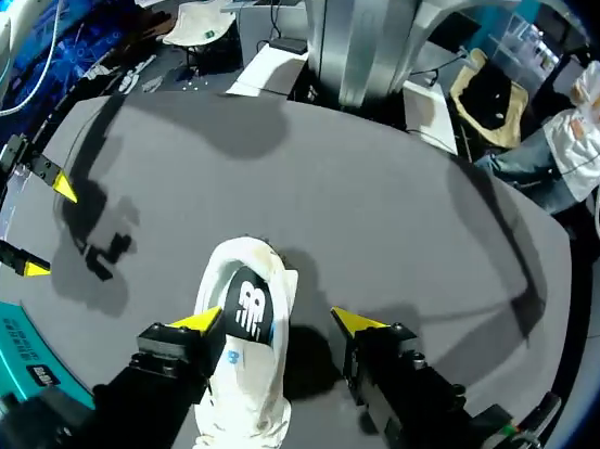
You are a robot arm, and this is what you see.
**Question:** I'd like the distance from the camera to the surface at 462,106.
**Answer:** about 1.043 meters

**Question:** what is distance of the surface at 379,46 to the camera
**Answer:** about 0.429 meters

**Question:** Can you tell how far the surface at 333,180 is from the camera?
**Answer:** about 0.317 meters

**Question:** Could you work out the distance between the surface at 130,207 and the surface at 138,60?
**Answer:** about 2.938 meters

